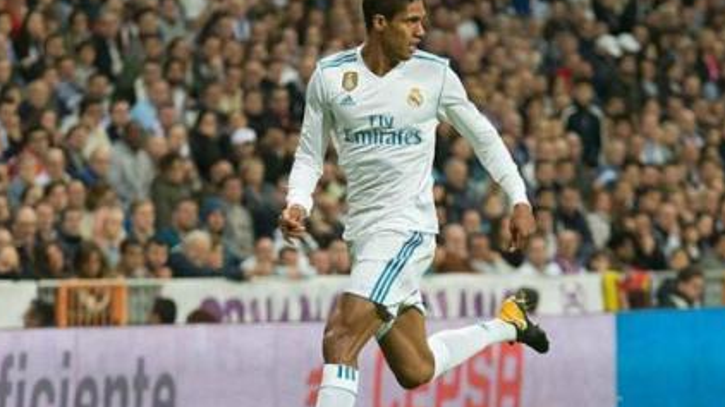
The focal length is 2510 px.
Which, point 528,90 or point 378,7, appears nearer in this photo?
point 378,7

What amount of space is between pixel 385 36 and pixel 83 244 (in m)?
7.46

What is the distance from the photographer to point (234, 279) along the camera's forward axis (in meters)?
19.4

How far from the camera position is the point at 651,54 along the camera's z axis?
27.8 meters

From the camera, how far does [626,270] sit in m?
23.8

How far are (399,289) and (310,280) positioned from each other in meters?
8.26

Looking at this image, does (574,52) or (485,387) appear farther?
(574,52)

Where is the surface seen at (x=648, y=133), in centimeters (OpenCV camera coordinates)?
(299, -74, 2620)

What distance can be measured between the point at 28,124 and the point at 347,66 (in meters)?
8.91

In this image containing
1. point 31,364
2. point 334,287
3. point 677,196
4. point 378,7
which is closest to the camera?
point 378,7

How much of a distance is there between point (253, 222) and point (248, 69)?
6.46 ft

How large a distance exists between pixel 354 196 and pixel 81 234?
7.78m

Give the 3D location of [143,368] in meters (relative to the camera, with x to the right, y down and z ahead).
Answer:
(-1.53, 1.15, 17.53)

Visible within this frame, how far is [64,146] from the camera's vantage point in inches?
805

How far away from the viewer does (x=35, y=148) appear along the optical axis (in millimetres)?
19991

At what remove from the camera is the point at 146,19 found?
22.3 metres

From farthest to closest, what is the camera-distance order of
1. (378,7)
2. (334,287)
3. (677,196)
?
(677,196) > (334,287) > (378,7)

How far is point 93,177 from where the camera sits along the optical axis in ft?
67.0

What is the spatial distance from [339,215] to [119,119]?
2249mm

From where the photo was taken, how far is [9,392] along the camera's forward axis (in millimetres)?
16671

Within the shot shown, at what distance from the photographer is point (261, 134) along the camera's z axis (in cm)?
2242

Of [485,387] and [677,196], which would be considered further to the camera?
[677,196]

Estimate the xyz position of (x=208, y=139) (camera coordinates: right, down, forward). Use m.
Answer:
(-1.33, -0.55, 21.74)
